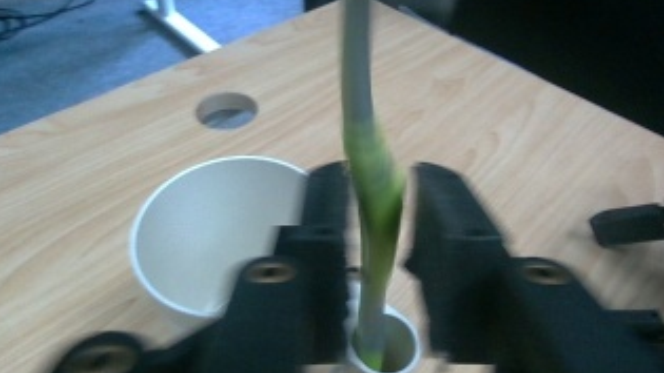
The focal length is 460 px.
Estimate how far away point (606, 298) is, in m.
0.270
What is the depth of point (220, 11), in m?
1.641
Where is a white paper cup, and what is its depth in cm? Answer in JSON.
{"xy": [211, 218], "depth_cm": 20.2}
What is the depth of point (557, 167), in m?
0.346
